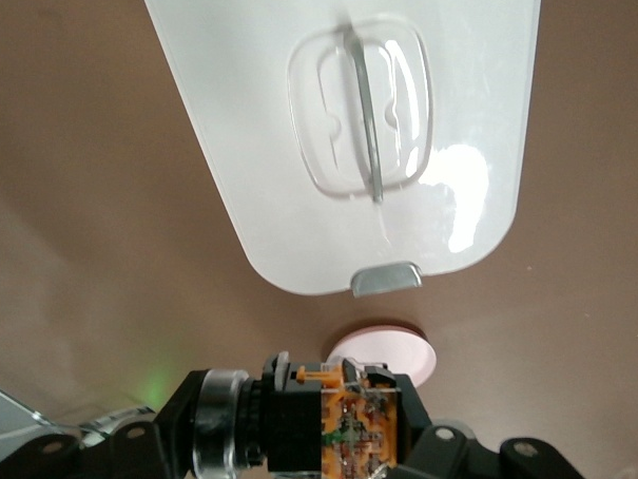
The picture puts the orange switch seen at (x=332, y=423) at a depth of 12.3 centimeters.
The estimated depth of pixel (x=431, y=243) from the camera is 35.4 centimeters.
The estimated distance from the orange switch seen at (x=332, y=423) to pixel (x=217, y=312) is 51.6 centimeters.
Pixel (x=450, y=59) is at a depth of 26.7 centimeters.
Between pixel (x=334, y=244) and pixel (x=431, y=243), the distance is 8.4 centimeters.
